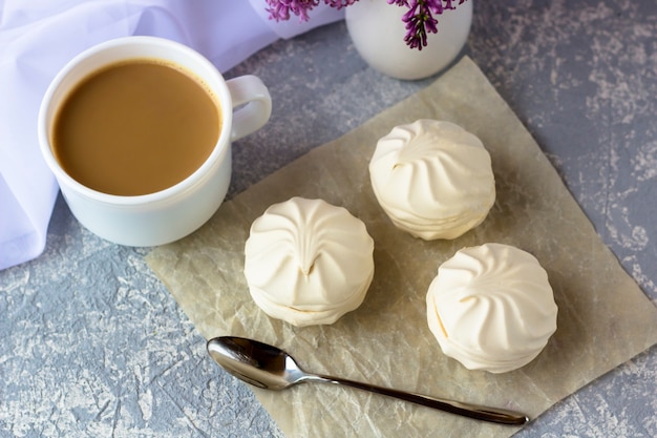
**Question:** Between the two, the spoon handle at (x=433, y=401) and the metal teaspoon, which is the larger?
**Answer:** the metal teaspoon

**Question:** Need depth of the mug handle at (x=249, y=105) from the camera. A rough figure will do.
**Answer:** about 59 cm

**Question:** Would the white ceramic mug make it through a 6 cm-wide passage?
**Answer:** no

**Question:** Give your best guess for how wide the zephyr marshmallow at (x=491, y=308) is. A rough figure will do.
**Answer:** about 5 cm

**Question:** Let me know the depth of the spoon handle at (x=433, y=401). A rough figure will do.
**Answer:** about 57 cm

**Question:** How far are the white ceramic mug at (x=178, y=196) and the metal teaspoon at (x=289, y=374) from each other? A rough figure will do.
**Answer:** about 9 cm

